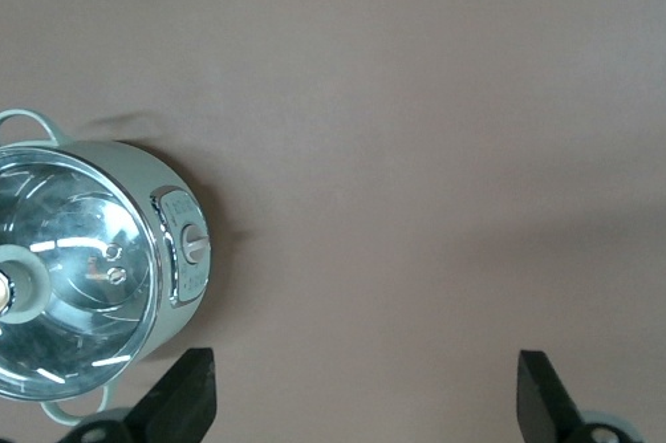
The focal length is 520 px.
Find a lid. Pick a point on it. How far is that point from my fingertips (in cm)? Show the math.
Where the fingertips would meet: at (365, 377), depth ≈ 16.4 cm
Lid: at (63, 291), depth ≈ 55.8 cm
Ahead = object depth - fingertip depth = 55.8 - 16.4 = 39.4 cm
Right of the fingertips ≈ -35.7 cm
Down from the fingertips ≈ 5.6 cm
Straight-line distance = sqrt(ahead^2 + right^2 + down^2) = sqrt(39.4^2 + (-35.7)^2 + 5.6^2) = 53.5 cm
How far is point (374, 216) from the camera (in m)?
0.598
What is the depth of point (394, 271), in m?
0.602
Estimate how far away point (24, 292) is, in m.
0.438
